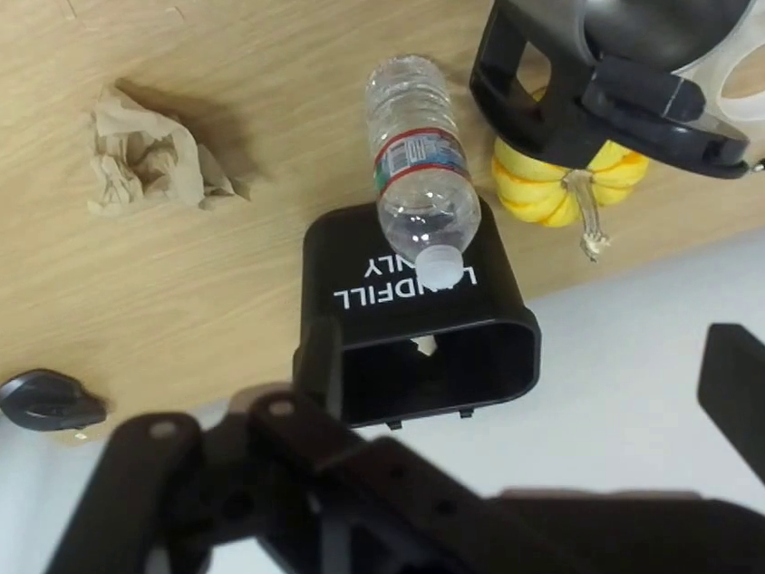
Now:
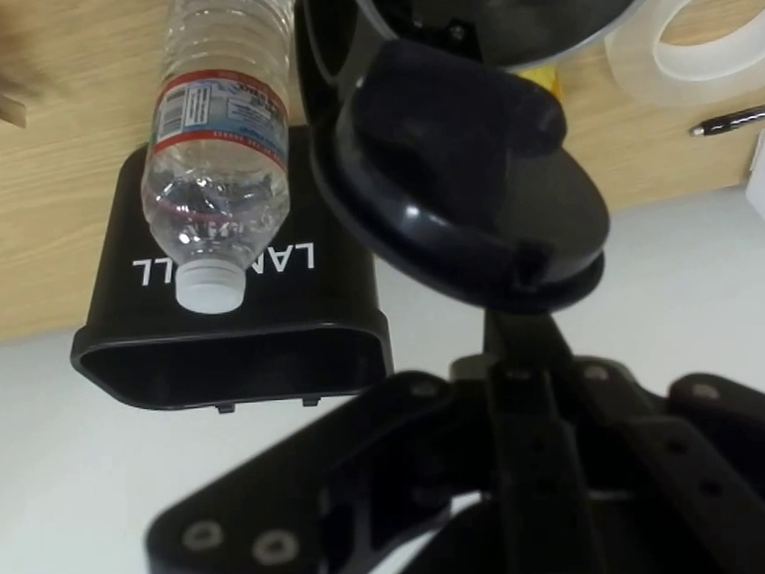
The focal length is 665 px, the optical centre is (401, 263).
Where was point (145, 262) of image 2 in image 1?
[343, 293]
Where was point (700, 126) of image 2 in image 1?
[759, 163]
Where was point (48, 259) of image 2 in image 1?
[221, 330]
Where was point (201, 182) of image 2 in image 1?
[430, 194]
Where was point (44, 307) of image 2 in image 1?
[206, 380]
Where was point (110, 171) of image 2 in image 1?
[288, 243]
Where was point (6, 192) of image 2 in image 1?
[205, 267]
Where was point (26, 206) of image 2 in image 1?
[217, 279]
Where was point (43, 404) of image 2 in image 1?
hidden
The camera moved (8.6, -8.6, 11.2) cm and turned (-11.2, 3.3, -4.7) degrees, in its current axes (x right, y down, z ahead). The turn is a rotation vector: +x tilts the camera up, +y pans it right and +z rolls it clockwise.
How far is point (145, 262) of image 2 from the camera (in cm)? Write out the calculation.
Match in image 1: (343, 293)
Lens distortion: small
Without the rotation = (343, 293) rotated by (11.2, -3.3, 4.7) degrees = (306, 156)
Parallax in x = 306 − 145 = 161 px
Pixels from centre = 306 − 401 = -95 px
Depth = (focal length × move right − pixels from centre × move ahead) ÷ parallax = (665 × 8.6 − (-95) × 11.2) ÷ 161 = (5719 − (-1064)) ÷ 161 = 6783 ÷ 161 = 42.1 cm
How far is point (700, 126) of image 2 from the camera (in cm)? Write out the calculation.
Match in image 1: (759, 163)
Lens distortion: small
Without the rotation = (759, 163) rotated by (11.2, -3.3, 4.7) degrees = (738, 59)
Parallax in y = 59 − 126 = -67 px
Pixels from centre = 59 − 263 = -204 px
Depth = (focal length × move down − pixels from centre × move ahead) ÷ parallax = (665 × (-8.6) − (-204) × 11.2) ÷ (-67) = (-5719 − (-2284.8)) ÷ (-67) = -3434.2 ÷ (-67) = 51.3 cm
